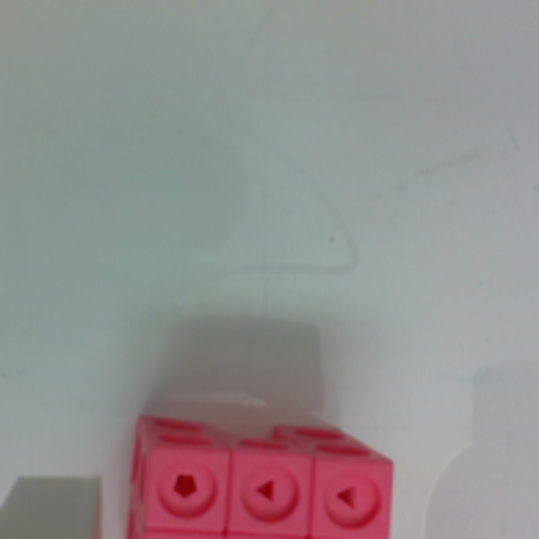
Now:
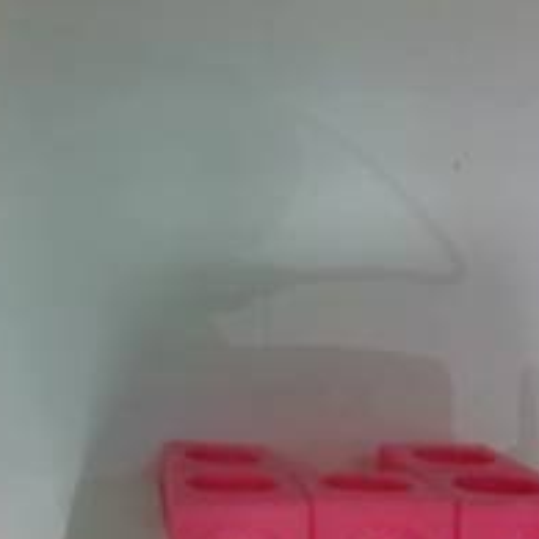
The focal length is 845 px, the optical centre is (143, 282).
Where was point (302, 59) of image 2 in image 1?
[227, 173]
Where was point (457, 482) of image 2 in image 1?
[317, 447]
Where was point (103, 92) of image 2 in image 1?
[98, 195]
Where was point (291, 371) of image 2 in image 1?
[219, 376]
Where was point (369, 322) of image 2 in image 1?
[270, 344]
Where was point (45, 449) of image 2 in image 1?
[58, 425]
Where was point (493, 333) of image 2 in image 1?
[352, 352]
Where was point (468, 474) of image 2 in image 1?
[319, 441]
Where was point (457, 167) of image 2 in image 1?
[329, 243]
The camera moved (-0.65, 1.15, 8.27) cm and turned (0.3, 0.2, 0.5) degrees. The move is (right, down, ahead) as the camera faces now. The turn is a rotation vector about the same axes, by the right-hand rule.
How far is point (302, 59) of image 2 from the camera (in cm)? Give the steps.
Same point in image 1: (227, 173)
Lens distortion: small
Corrected for the turn = (227, 173) rotated by (-0.3, -0.2, -0.5) degrees = (223, 177)
Shift in y = 177 − 59 = 118 px
Pixels from centre = 177 − 282 = -105 px
Depth = (focal length × move down − pixels from centre × move ahead) / shift = (845 × 1.15 − (-105) × 8.27) / 118 = (971.75 − (-868.35)) / 118 = 1840.1 / 118 = 15.6 cm
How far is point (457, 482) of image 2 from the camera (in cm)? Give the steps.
Same point in image 1: (317, 447)
Lens distortion: small
Corrected for the turn = (317, 447) rotated by (-0.3, -0.2, -0.5) degrees = (316, 450)
Shift in x = 316 − 457 = -141 px
Pixels from centre = 316 − 143 = 173 px
Depth = (focal length × move right − pixels from centre × move ahead) / shift = (845 × (-0.65) − 173 × 8.27) / (-141) = (-549.25 − 1430.71) / (-141) = -1979.96 / (-141) = 14.0 cm
